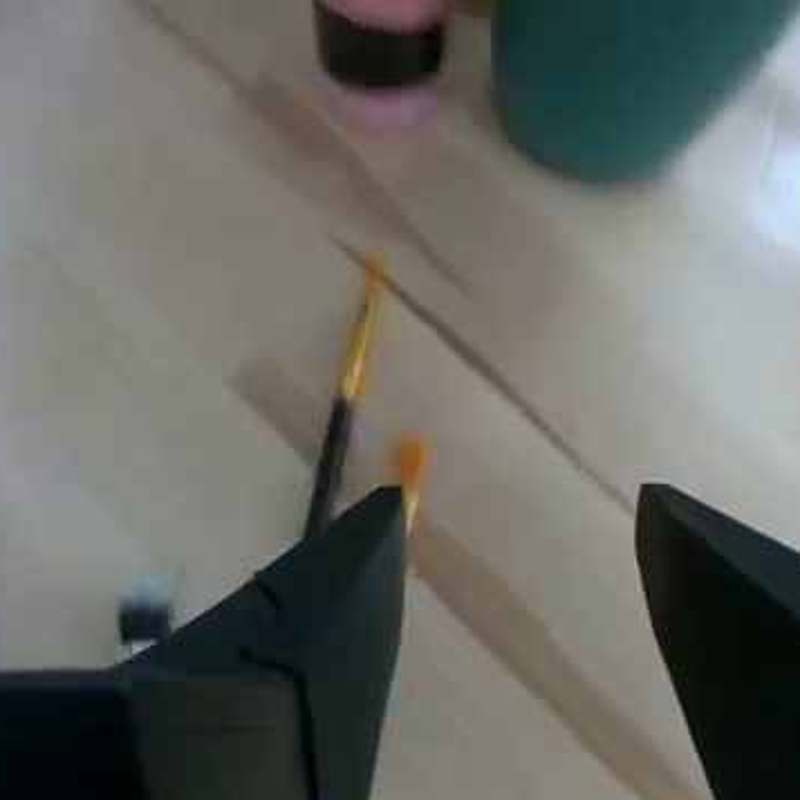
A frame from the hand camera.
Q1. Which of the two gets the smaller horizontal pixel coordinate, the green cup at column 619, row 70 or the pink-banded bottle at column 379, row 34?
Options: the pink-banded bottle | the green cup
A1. the pink-banded bottle

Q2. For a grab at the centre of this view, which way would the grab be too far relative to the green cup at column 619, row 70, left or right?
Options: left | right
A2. left

